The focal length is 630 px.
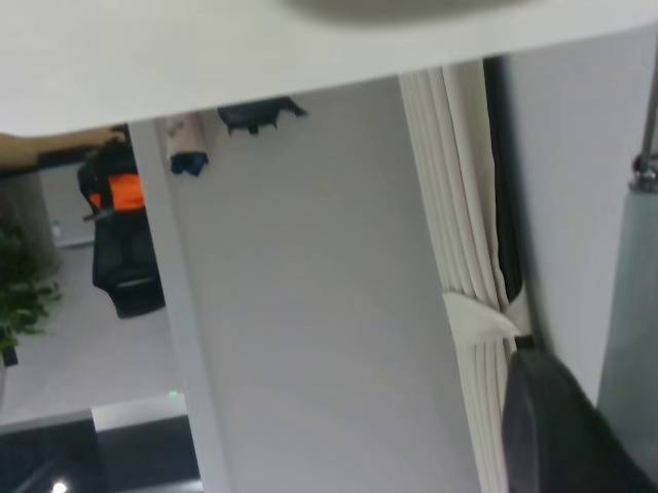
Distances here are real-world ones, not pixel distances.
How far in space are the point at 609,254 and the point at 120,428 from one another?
4.74 meters

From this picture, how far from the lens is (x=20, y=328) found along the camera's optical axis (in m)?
4.85

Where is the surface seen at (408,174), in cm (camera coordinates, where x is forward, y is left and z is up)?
(140.5, -16.2, 17.9)

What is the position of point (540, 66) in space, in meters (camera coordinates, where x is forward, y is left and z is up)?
(0.887, -0.285, 0.263)

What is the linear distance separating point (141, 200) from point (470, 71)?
2.54m

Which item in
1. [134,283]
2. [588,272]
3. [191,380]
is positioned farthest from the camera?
[134,283]

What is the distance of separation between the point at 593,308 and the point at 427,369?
2.034 feet

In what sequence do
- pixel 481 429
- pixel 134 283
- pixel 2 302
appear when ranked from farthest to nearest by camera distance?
pixel 2 302, pixel 134 283, pixel 481 429

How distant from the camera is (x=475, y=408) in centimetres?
127.7

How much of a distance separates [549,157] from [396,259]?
0.56 meters

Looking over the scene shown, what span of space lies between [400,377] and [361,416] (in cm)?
13.4

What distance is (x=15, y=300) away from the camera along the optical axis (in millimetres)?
4820

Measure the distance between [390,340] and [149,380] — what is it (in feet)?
12.43

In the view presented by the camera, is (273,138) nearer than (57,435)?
Yes

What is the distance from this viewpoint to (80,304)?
4844mm

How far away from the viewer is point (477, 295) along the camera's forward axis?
1182 mm

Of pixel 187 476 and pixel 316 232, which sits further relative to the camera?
pixel 187 476

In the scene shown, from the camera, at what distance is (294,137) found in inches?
55.86

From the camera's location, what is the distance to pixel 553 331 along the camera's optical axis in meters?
1.09

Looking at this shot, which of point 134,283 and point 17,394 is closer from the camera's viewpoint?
point 134,283

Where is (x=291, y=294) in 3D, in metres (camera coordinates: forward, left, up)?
(1.473, 0.104, -0.095)

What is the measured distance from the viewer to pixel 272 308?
148.2 centimetres

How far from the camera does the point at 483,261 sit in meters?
1.14
